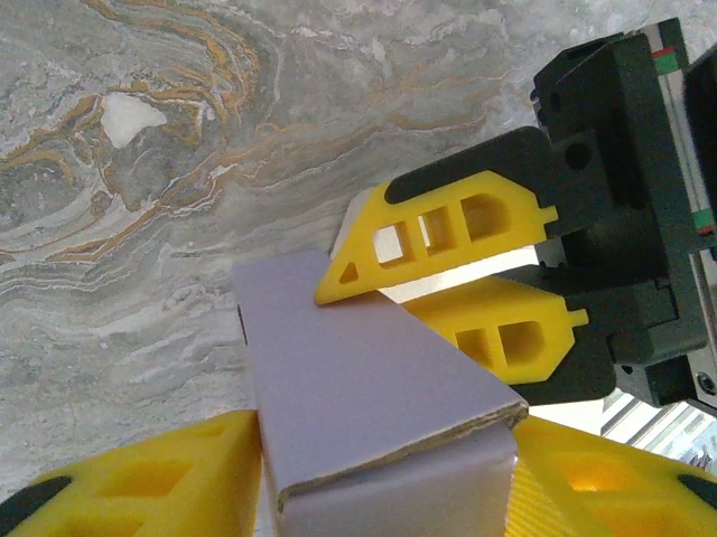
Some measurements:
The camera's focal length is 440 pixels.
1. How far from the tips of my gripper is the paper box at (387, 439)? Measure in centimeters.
2.8 cm
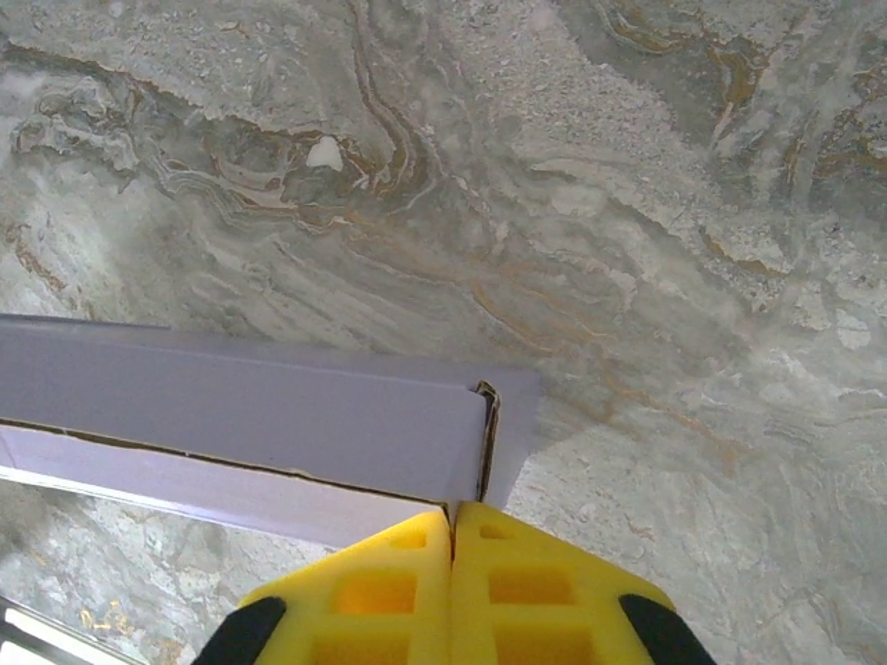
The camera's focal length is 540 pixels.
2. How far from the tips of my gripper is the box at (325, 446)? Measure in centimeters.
3.1 cm
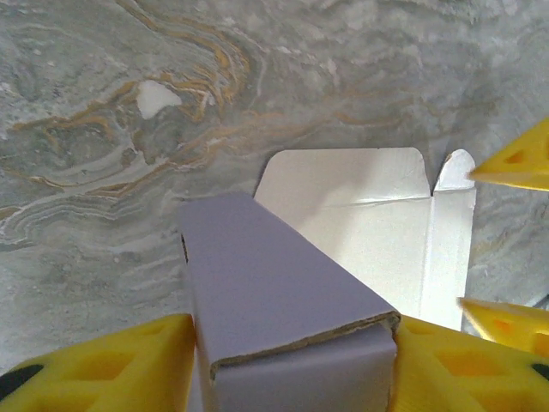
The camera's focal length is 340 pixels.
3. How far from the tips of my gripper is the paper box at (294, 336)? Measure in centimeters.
2.9 cm
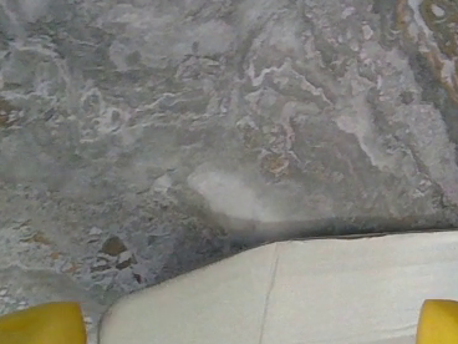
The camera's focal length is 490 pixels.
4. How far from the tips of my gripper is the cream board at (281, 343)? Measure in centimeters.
5.4 cm
